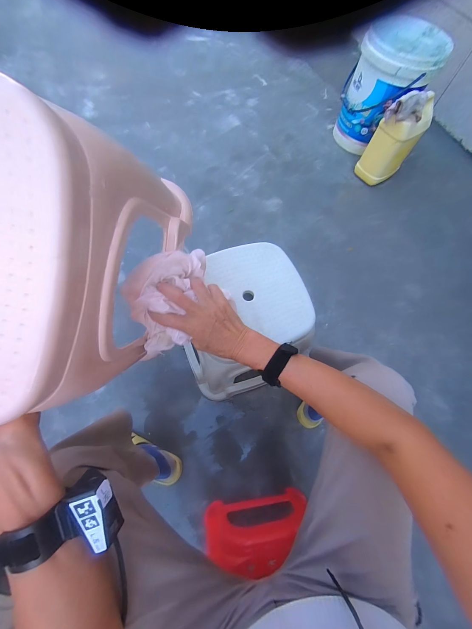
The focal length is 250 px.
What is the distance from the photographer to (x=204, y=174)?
105.0 cm

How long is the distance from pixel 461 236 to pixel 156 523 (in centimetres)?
132.1

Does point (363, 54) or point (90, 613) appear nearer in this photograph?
point (90, 613)

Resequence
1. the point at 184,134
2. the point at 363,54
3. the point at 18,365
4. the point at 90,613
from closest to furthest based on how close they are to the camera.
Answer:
1. the point at 18,365
2. the point at 90,613
3. the point at 363,54
4. the point at 184,134

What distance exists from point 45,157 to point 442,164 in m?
1.43

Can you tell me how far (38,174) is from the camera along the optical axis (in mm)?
162

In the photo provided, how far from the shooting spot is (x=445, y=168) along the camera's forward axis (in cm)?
104.4

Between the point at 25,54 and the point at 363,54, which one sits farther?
the point at 25,54

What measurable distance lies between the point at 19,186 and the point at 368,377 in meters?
0.42

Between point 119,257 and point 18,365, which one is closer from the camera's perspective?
point 18,365

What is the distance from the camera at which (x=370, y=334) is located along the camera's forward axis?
82.5 centimetres

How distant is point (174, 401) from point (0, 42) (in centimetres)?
193.9

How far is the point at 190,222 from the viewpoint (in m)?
0.44

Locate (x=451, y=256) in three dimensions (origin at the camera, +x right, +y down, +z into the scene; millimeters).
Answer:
(814, -219, 955)

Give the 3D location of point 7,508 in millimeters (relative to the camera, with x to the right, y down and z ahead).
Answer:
(-199, 170, 217)

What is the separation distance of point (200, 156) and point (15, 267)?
1126mm

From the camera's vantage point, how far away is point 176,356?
76.4cm

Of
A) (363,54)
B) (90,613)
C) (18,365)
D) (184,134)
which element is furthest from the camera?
(184,134)

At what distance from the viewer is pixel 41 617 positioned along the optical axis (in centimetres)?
21.1

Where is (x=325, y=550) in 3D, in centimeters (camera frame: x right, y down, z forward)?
(12.7, 33.5, 35.4)

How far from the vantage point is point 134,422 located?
0.71 m

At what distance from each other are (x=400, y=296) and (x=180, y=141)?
1109mm

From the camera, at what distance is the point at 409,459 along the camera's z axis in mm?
236
